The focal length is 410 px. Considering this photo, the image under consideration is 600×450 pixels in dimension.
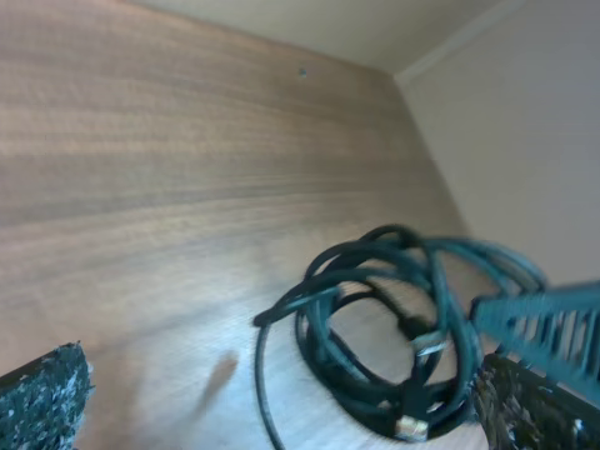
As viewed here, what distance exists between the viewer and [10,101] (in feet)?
0.951

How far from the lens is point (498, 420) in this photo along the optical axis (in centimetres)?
8.7

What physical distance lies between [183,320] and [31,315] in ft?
0.348

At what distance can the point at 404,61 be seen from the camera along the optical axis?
2.740 ft

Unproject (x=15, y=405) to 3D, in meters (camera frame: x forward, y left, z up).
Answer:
(0.069, 0.050, -0.032)

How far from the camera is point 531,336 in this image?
0.639 feet

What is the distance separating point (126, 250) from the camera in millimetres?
310

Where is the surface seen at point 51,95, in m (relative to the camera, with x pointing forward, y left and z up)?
(0.316, 0.199, 0.104)

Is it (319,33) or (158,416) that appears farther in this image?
(319,33)

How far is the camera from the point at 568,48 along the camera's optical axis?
27.92 inches

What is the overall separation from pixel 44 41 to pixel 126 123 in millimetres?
90

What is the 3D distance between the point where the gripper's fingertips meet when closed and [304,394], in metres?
0.307

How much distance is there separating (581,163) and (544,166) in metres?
0.056

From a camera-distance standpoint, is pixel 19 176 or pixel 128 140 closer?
pixel 19 176

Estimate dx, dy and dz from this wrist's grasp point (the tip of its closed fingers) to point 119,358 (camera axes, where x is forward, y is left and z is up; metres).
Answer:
(0.180, 0.121, -0.058)

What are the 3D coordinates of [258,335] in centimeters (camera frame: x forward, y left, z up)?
(35.8, 3.7, -9.8)

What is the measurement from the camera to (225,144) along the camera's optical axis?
0.434 m

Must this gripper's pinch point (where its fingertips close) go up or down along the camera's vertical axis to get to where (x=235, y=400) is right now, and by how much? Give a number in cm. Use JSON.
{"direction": "down", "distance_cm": 10.8}

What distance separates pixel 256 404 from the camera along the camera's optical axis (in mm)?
336

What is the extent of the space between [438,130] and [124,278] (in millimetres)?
734

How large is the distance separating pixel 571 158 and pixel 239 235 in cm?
64.2

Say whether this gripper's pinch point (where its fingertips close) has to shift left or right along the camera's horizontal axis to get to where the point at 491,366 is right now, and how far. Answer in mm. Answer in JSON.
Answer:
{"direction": "right", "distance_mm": 47}

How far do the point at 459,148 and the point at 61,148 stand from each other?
737mm

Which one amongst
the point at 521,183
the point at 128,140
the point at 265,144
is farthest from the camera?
the point at 521,183

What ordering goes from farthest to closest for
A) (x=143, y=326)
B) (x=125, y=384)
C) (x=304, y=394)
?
(x=304, y=394), (x=143, y=326), (x=125, y=384)

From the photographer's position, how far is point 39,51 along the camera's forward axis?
0.323 m

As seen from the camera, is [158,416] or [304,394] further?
[304,394]
